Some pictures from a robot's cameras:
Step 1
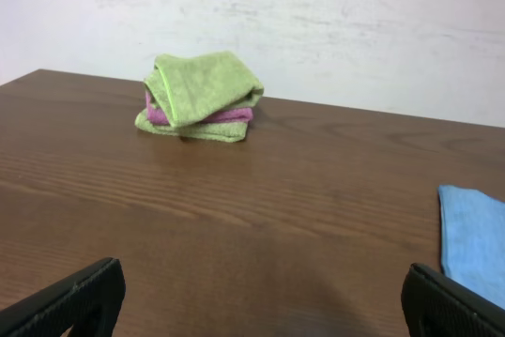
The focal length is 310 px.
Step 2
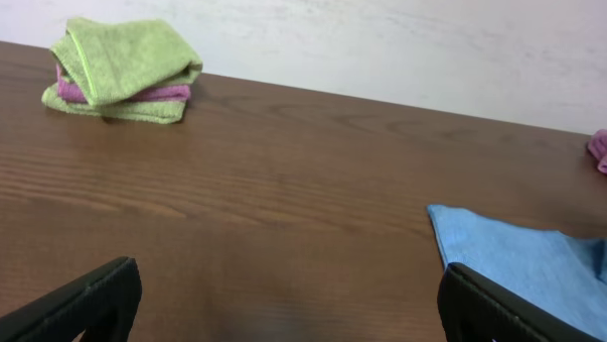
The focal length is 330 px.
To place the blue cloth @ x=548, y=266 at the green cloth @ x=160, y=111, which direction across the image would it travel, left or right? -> left
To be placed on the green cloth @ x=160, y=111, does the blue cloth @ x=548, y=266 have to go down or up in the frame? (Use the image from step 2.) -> up
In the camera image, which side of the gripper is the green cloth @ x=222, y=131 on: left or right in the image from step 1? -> left
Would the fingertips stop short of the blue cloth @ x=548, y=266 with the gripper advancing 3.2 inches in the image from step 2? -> yep
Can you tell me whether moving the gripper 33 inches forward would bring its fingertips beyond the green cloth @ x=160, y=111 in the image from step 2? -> yep
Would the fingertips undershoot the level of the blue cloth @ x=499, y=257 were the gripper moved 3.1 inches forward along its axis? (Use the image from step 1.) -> yep
